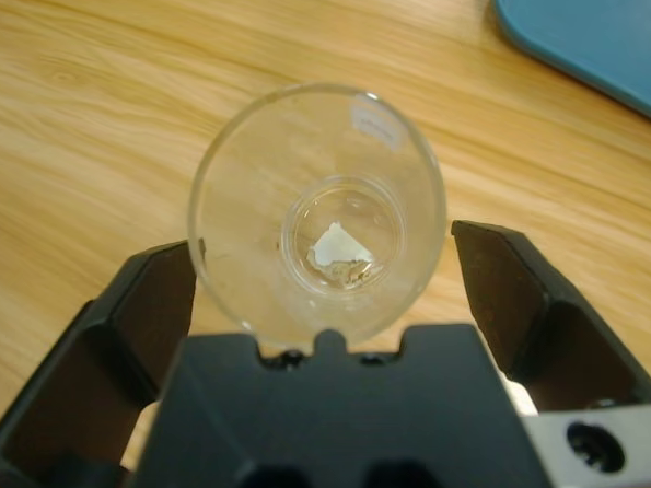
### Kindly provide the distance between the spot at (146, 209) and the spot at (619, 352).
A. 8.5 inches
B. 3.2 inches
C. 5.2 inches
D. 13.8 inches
A

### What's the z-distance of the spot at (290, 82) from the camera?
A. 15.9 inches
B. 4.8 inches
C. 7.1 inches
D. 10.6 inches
C

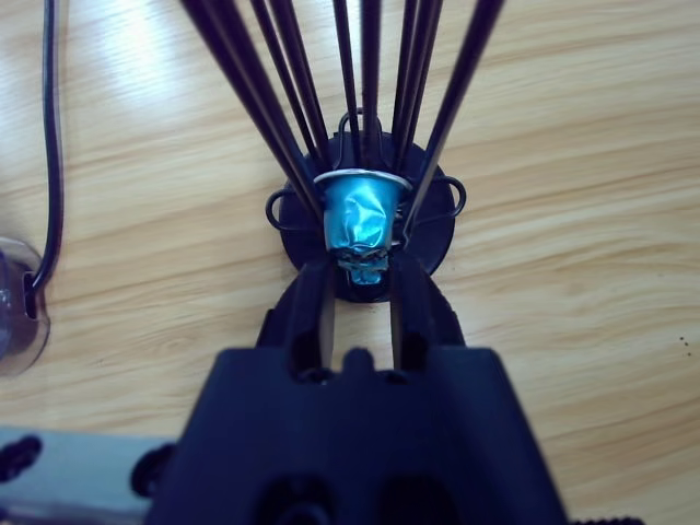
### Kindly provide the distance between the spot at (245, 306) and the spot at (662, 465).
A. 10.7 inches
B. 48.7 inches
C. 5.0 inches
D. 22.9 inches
A

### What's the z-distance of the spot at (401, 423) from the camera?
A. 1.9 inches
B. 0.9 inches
A

